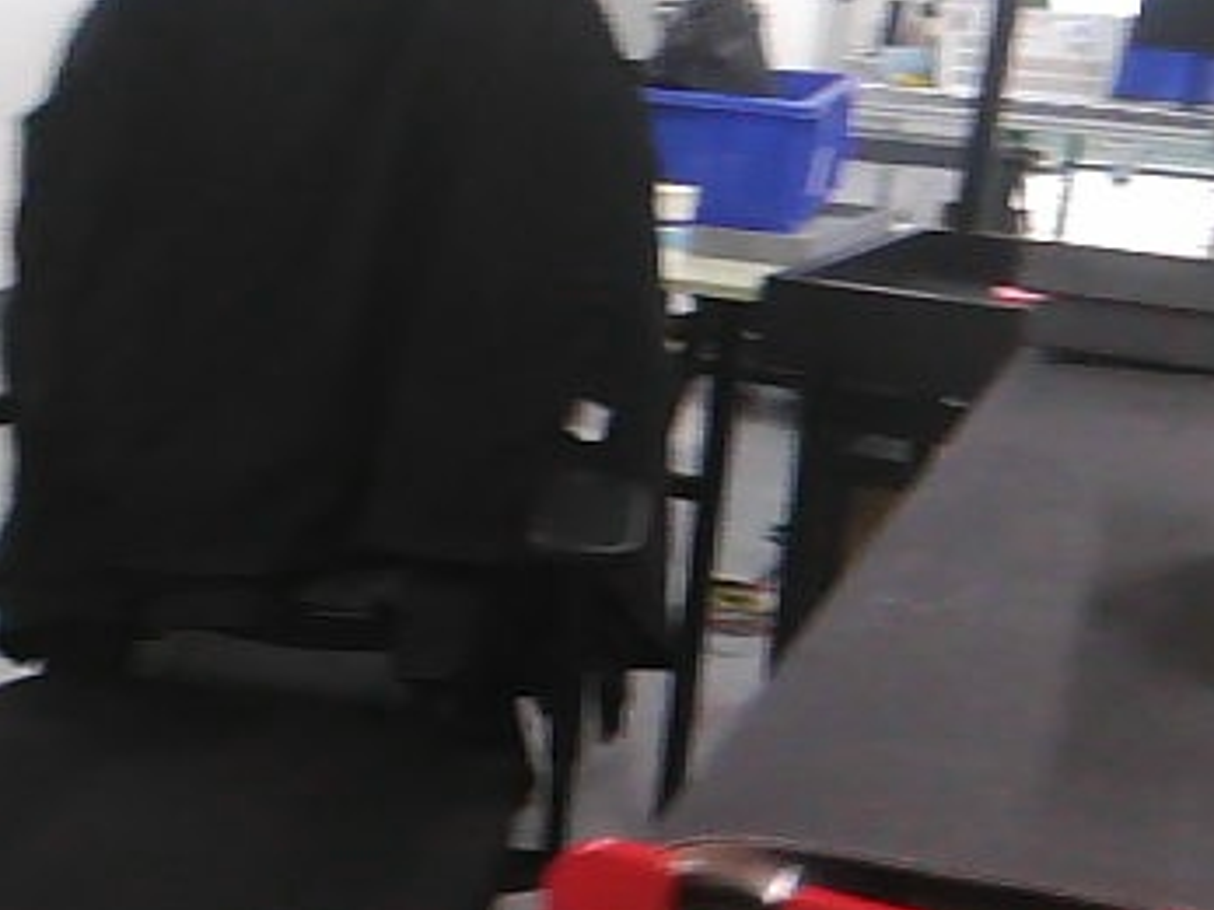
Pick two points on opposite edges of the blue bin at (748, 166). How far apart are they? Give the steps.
Real size ~ 14.8 cm
Edges: (748, 99), (748, 229)
Size in the image = 229 - 99 = 130 px
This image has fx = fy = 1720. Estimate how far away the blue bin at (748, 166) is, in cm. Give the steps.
Distance from the camera = focal length * real size / size in the image = 1720 * 14.8 / 130 = 195.8 cm
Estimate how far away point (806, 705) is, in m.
0.65
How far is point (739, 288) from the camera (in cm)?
186.2
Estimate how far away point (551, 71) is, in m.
1.35
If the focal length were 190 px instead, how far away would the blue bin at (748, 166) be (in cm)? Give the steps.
Distance from the camera = focal length * real size / size in the image = 190 * 14.8 / 130 = 21.6 cm
